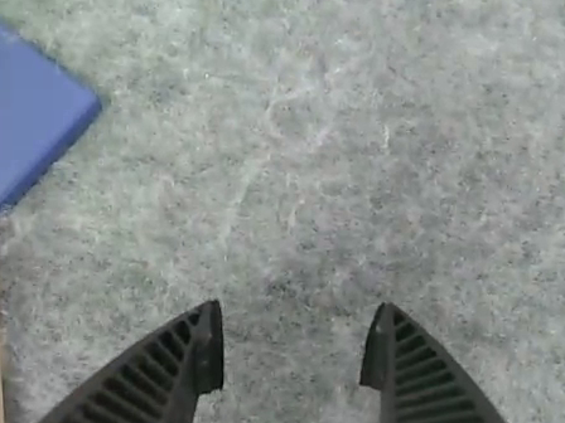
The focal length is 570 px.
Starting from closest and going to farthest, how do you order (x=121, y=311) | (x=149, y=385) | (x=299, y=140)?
(x=149, y=385), (x=121, y=311), (x=299, y=140)

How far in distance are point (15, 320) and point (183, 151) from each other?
7.2 centimetres

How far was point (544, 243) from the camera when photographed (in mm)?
195

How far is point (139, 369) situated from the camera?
0.106m

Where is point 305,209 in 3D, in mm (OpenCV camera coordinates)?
(7, -1, 184)

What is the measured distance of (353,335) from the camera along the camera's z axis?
0.176 metres

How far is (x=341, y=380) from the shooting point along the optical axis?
0.172m

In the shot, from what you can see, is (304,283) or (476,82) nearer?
(304,283)

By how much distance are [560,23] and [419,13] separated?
0.175 ft

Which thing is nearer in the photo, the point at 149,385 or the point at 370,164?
the point at 149,385

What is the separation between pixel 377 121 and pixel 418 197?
29 mm

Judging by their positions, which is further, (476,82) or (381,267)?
(476,82)

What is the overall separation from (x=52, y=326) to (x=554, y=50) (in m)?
0.195

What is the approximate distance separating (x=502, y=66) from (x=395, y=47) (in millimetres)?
39

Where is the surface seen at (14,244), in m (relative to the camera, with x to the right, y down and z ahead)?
(-0.080, 0.010, 0.168)

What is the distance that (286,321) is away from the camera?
0.571ft

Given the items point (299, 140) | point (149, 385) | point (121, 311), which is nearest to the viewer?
point (149, 385)

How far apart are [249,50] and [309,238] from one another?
0.068m

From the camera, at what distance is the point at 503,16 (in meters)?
0.215

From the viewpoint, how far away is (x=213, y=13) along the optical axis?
7.79 inches

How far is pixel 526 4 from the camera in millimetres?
218

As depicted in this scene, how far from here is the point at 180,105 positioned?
0.614 ft

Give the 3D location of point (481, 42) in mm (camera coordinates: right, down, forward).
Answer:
(70, -60, 210)
